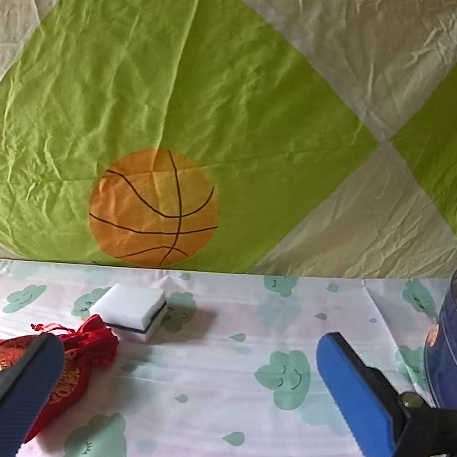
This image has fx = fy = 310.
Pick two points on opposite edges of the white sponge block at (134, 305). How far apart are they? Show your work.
Actual size ≈ 6.1 cm
Opposite edges: (108, 289), (161, 323)
Size in pixels = √((161 - 108)² + (323 - 289)²) = 63 px
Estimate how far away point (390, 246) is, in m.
0.32
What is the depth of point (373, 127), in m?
0.25
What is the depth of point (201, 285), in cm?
34.6
